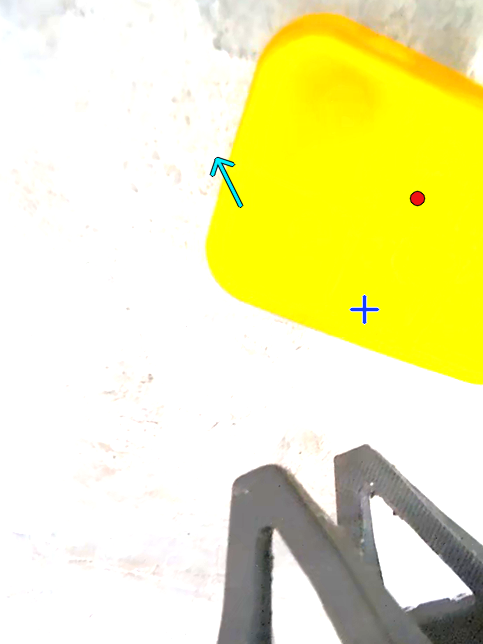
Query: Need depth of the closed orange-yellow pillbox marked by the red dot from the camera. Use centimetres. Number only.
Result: 11.9
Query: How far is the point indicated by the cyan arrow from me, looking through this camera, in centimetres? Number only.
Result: 14.8
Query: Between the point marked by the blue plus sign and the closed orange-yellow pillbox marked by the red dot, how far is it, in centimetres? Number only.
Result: 3.2
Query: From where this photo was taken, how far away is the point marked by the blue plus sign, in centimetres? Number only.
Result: 13.4
